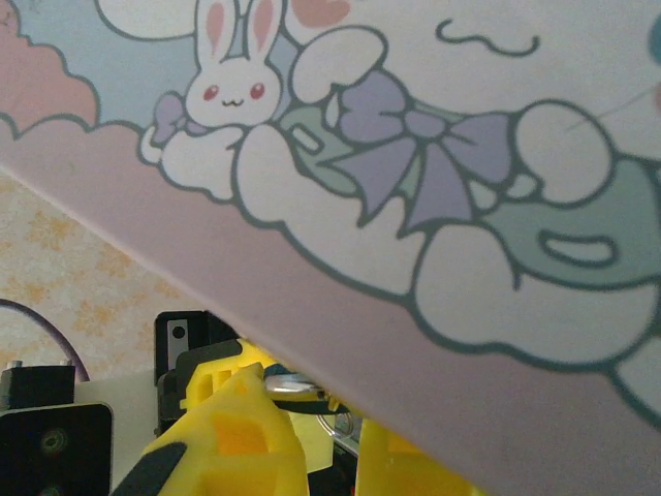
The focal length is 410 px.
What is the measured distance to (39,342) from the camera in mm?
564

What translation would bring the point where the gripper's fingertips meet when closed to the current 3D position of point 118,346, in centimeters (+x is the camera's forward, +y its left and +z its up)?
(53.3, 33.9, -12.4)

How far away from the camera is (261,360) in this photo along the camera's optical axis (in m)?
0.14

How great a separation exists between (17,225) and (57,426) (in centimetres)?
52.5

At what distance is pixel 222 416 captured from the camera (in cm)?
7.1

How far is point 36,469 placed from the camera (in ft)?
0.45

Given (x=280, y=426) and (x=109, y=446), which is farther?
(x=109, y=446)

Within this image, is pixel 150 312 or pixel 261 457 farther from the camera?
pixel 150 312

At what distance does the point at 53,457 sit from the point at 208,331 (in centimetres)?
8.0

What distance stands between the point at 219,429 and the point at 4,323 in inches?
25.26

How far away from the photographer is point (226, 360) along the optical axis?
0.15m

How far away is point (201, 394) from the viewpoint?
0.505ft

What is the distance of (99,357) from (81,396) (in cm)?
53.6

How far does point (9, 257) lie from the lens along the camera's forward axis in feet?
1.77

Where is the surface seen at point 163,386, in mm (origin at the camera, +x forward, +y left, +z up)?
(166, 71, -59)

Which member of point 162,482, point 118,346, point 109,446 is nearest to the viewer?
point 162,482

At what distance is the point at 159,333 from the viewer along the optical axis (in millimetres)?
195

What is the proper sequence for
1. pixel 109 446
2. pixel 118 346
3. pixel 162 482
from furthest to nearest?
pixel 118 346 > pixel 109 446 > pixel 162 482

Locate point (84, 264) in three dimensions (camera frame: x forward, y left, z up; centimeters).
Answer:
(59.3, 37.1, -2.9)

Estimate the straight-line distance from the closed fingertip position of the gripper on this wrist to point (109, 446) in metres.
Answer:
0.11

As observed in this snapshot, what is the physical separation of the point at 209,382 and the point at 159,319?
0.187ft

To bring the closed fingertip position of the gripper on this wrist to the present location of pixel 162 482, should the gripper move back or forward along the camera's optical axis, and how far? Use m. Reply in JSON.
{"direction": "back", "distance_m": 0.039}

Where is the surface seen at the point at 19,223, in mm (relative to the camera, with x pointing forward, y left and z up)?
(544, 430, 29)

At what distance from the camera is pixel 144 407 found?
170mm
